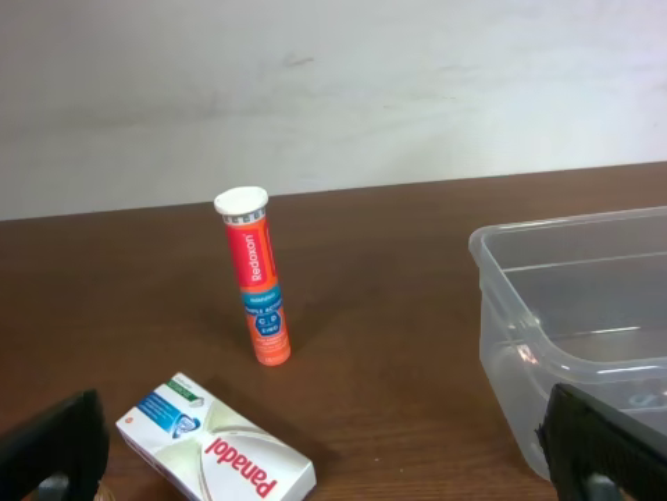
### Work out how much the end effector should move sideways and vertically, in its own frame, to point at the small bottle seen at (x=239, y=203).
5.4 cm to the left, 2.4 cm down

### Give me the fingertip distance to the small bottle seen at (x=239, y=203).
20.0 cm

